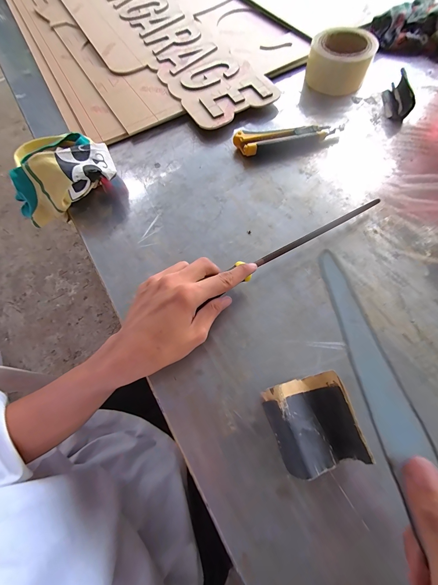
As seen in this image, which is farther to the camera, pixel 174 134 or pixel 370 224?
pixel 174 134

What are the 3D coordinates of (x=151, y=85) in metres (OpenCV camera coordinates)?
(-0.121, -0.369, 0.451)

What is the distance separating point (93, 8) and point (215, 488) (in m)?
0.945

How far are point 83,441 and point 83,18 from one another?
878 mm

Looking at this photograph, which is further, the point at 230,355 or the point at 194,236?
the point at 194,236

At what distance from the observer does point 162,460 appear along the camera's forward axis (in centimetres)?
41.9

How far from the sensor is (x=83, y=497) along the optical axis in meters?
0.297

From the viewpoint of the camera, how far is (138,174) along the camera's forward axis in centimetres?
38.3

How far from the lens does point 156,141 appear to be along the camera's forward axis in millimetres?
413

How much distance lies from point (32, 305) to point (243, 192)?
48.59 inches

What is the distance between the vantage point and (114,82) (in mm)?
468

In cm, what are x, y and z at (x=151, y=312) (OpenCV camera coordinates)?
(-6.0, 1.8, 22.7)

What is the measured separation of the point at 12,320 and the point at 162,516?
1.150 m

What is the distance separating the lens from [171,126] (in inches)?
16.65

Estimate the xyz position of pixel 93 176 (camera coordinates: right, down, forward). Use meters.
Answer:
(-0.169, -0.156, 0.340)

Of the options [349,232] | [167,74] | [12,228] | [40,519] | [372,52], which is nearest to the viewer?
[40,519]

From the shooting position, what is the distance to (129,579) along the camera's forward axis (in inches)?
10.64

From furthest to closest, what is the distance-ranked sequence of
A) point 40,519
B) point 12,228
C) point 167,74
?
point 12,228
point 167,74
point 40,519

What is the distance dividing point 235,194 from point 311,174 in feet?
0.379

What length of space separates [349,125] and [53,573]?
2.106 ft

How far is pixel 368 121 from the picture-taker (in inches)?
15.92

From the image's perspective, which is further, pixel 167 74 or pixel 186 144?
pixel 167 74

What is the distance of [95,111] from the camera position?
438 millimetres
